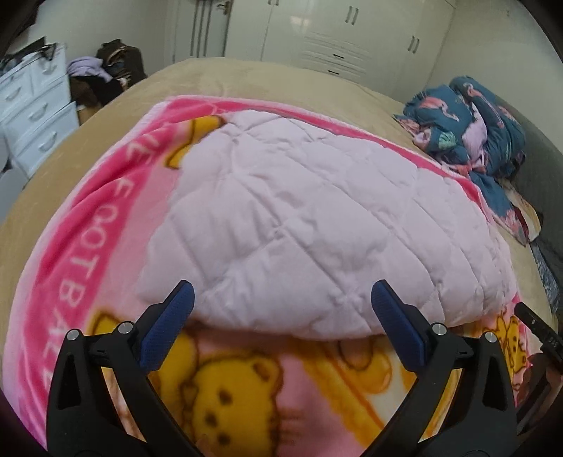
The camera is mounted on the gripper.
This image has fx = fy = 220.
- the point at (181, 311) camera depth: 9.3 cm.
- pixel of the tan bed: (282, 84)
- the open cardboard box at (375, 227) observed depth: Not in frame.
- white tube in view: False.
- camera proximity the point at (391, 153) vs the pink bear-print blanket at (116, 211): The pink bear-print blanket at (116, 211).
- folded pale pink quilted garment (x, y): (299, 225)
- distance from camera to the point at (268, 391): 15.9 cm.
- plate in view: False.
